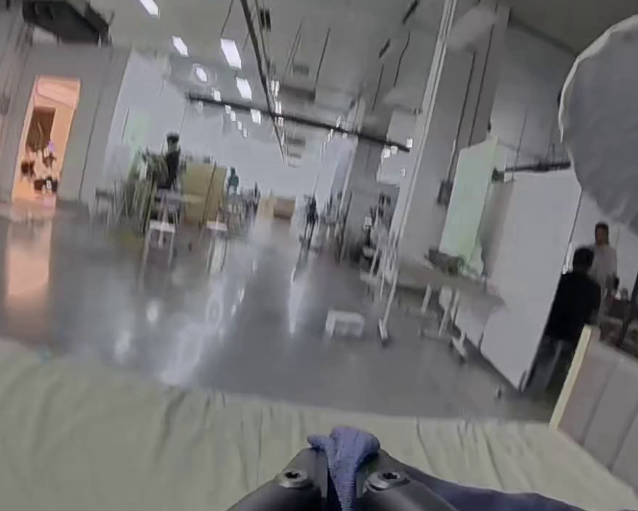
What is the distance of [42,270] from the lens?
3.319 metres

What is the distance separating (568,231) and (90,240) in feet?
17.289

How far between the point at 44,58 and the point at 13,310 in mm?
6041

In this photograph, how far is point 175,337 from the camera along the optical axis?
8.938ft

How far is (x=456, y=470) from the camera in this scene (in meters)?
0.943

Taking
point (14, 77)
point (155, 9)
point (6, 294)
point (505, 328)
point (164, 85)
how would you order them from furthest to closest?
point (164, 85) > point (155, 9) > point (14, 77) > point (505, 328) > point (6, 294)

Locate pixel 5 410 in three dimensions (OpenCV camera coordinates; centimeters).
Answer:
(-72.5, 34.2, 72.7)

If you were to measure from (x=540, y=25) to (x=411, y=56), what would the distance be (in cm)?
245.8

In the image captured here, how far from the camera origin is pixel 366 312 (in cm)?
465.6

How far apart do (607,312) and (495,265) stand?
1.278 m

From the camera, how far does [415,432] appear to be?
3.701 ft

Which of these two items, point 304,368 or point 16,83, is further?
point 16,83

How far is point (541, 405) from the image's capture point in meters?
2.741

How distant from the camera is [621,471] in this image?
904 mm

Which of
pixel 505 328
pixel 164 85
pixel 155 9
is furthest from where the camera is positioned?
pixel 164 85

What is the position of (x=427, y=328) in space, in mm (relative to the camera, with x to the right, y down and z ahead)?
(1198, 814, 4420)

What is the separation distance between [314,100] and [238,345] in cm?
652.1

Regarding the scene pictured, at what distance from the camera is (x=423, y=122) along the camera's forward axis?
6.249 meters

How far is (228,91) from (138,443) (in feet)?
26.111

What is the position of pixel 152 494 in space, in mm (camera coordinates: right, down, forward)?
(-320, 446, 654)

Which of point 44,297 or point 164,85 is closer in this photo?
point 44,297

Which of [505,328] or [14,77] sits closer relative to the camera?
[505,328]

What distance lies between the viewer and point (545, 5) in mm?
5166
